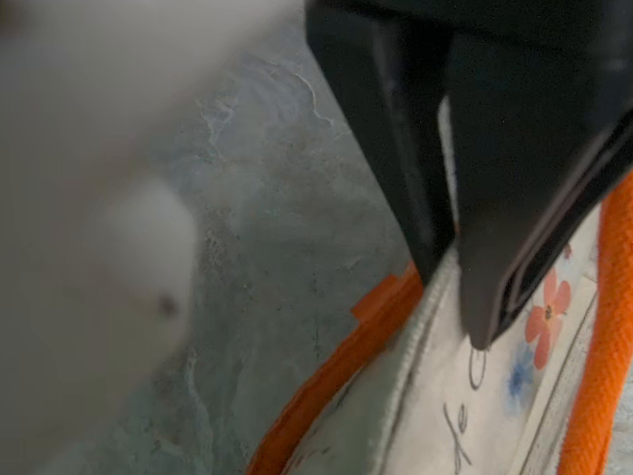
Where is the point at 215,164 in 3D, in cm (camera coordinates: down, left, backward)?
(-5.9, 8.6, -41.3)

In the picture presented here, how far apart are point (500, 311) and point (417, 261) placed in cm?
2.2

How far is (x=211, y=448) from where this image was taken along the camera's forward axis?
32.7 cm

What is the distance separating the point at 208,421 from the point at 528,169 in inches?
12.41

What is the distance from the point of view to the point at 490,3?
59mm

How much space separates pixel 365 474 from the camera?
7.7cm

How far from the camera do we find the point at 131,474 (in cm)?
33.7

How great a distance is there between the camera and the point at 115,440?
350mm

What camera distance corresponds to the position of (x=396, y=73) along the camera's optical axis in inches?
3.15

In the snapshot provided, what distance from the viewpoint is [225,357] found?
34.8cm

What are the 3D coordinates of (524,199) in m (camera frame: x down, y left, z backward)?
(-0.006, -0.036, -0.075)

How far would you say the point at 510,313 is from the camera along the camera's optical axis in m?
0.105

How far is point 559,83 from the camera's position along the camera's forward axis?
0.193 feet

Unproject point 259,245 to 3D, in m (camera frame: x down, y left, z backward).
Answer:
(0.007, 0.044, -0.373)
